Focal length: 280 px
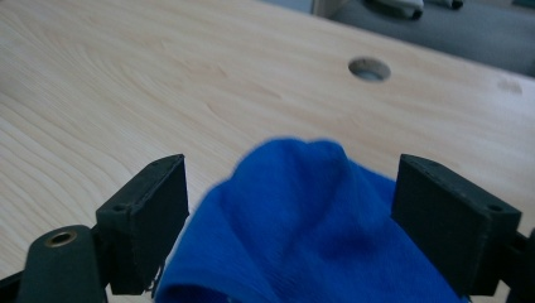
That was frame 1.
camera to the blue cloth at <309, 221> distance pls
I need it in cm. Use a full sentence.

The blue cloth at <309, 221> lies at roughly 17.6 cm from the camera.

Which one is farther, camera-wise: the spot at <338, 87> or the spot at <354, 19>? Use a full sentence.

Looking at the spot at <338, 87> and the spot at <354, 19>, the one further back is the spot at <354, 19>.

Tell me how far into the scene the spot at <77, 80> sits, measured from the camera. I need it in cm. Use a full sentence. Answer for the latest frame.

The camera sees the spot at <77, 80> at a depth of 30.5 cm.

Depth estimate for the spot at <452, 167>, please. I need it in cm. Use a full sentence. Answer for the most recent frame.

Relative to the camera, the spot at <452, 167> sits at a depth of 23.7 cm.

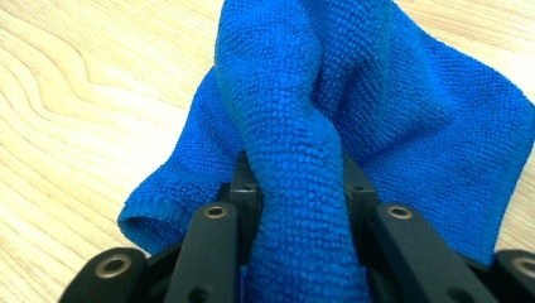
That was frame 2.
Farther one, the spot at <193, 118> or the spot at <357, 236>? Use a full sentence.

Between the spot at <193, 118> and the spot at <357, 236>, the greater distance from the camera belongs to the spot at <193, 118>.

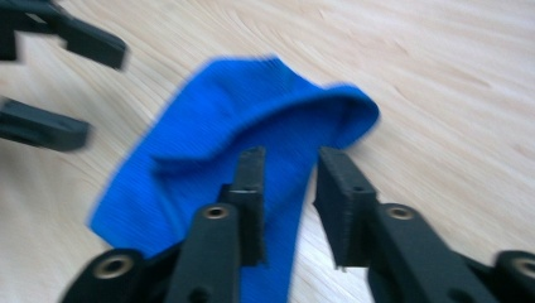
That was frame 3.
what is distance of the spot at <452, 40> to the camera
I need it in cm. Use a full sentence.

Along the camera's viewing axis, the spot at <452, 40> is 26.4 cm out.

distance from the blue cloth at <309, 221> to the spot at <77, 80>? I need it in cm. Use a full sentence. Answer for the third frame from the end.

Going straight from the blue cloth at <309, 221> to the spot at <77, 80> covers 29.9 cm.

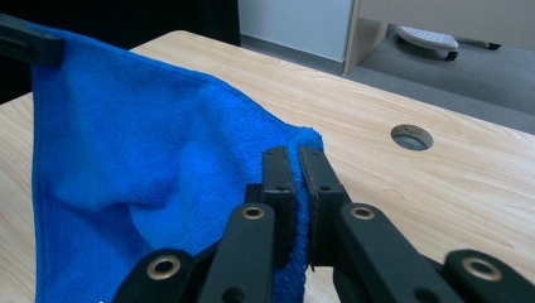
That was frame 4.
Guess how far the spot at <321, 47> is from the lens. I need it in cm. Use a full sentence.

The distance between the lens and the spot at <321, 47> is 156.5 cm.

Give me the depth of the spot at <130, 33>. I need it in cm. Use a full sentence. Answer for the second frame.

The spot at <130, 33> sits 16.8 cm from the camera.

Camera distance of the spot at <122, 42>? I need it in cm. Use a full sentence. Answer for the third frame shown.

The scene depth at the spot at <122, 42> is 19.9 cm.

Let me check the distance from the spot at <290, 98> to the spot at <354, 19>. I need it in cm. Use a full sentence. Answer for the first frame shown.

Measured in 3D, the distance from the spot at <290, 98> to the spot at <354, 19> is 157.7 cm.

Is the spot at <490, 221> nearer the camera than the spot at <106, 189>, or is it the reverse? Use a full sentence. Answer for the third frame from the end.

In the comparison between the spot at <490, 221> and the spot at <106, 189>, the closer to the camera is the spot at <490, 221>.

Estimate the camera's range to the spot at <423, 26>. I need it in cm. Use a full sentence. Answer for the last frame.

Looking through the camera, the spot at <423, 26> is about 122.7 cm away.

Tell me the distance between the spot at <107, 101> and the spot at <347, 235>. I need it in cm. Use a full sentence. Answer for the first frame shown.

From the spot at <107, 101> to the spot at <347, 235> it is 26.4 cm.

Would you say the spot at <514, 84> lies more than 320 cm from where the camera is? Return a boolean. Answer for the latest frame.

false

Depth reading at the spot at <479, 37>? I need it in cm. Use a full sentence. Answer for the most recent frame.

From the lens, the spot at <479, 37> is about 112.8 cm away.

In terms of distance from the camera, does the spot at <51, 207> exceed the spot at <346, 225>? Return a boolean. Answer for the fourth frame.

true

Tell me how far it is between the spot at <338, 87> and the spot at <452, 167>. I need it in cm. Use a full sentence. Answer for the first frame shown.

The distance of the spot at <338, 87> from the spot at <452, 167> is about 13.5 cm.

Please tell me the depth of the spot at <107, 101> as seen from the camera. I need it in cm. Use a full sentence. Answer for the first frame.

The spot at <107, 101> is at a depth of 28.3 cm.

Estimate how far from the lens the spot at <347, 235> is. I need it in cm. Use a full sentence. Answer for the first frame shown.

Judging by eye, the spot at <347, 235> is 17.4 cm from the camera.

